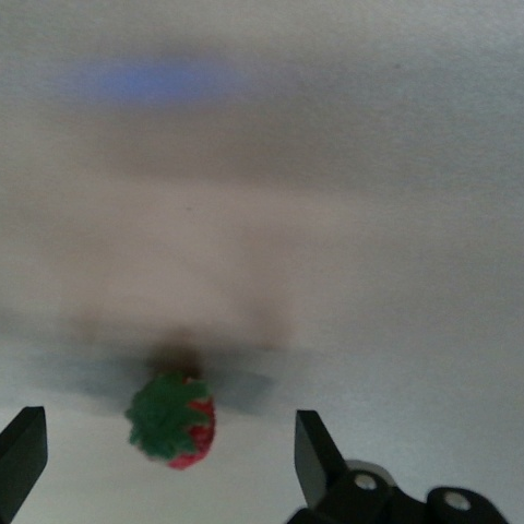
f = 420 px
Up or down in image to aim the fingers at the strawberry: up
sensor-to-strawberry distance: 6 inches
